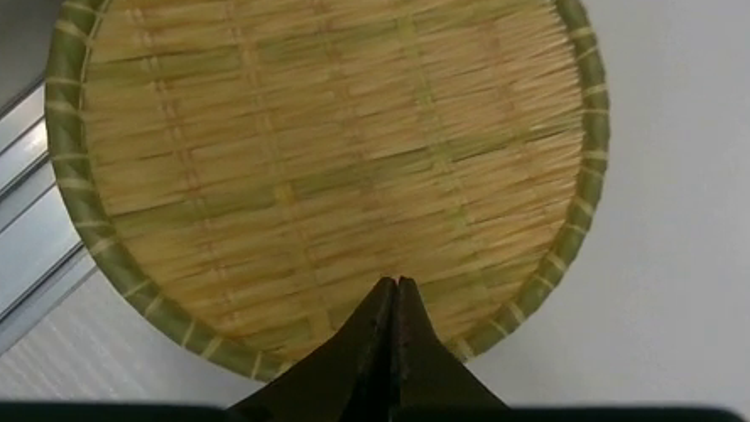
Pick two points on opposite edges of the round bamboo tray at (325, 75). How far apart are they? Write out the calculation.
True span ≈ 17.4 cm
Edges: (49, 131), (603, 74)
Span in the image = √((603 − 49)² + (131 − 74)²) = 557 px
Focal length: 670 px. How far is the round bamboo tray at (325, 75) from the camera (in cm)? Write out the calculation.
Distance = focal length × true span ÷ span in the image = 670 × 17.4 ÷ 557 = 20.9 cm
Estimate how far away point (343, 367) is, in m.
0.09
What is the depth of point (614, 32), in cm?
25.7
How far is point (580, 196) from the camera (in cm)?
22.3
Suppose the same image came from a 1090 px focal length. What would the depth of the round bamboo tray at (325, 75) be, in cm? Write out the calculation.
Distance = focal length × true span ÷ span in the image = 1090 × 17.4 ÷ 557 = 34.1 cm
